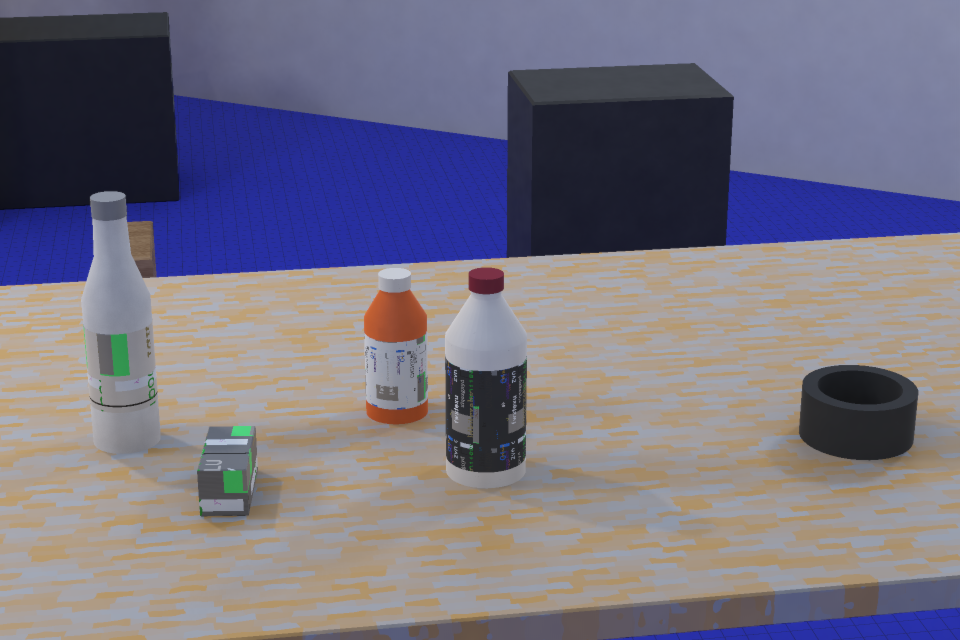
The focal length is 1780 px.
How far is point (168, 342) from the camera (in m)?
1.831
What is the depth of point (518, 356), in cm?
149.5
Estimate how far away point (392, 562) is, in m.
1.407
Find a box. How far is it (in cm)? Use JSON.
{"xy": [227, 471], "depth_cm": 146.3}
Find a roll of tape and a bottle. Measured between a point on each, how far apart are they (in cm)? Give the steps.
Roll of tape: at (858, 422), depth ≈ 156.5 cm
Bottle: at (486, 387), depth ≈ 149.1 cm
Gap across the image ≈ 32.9 cm
Depth gap = 156.5 - 149.1 = 7.4 cm
Straight-line distance = √(gap across the image² + depth gap²) = √(32.9² + 7.4²) = 33.7 cm
